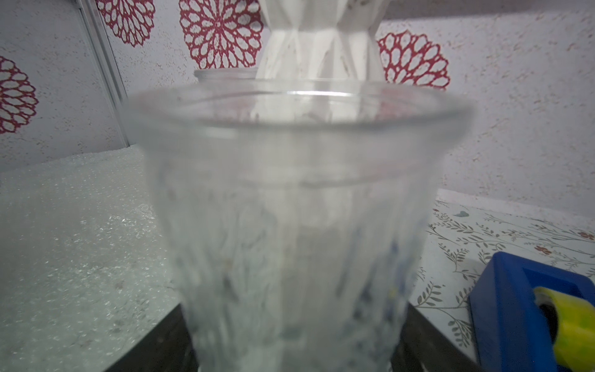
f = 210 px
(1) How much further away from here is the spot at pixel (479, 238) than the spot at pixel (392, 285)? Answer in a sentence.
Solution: How much farther the spot at pixel (479, 238) is than the spot at pixel (392, 285) from the camera: 18.3 cm.
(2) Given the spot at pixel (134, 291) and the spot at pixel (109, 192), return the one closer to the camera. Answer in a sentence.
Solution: Looking at the spot at pixel (134, 291) and the spot at pixel (109, 192), the camera sits closer to the spot at pixel (134, 291).
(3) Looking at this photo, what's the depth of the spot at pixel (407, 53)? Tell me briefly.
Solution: The depth of the spot at pixel (407, 53) is 34.3 cm.
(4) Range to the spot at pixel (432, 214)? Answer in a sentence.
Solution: The camera's distance to the spot at pixel (432, 214) comes out to 33.8 cm.
